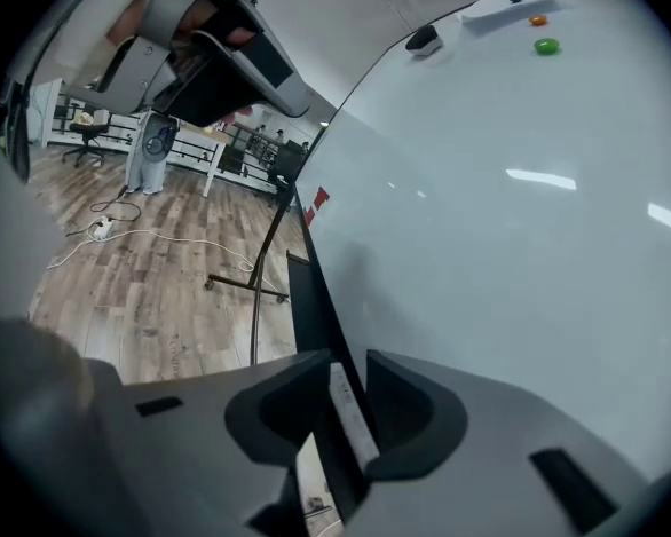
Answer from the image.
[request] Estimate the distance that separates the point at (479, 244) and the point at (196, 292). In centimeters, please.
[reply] 150.4 cm
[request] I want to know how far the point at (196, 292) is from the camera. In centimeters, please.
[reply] 108.7 cm
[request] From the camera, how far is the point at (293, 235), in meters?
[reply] 2.628 m
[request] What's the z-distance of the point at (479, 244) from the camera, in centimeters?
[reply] 8.9 cm
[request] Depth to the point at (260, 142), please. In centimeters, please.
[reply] 301.5 cm
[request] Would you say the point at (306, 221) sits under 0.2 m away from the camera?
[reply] no
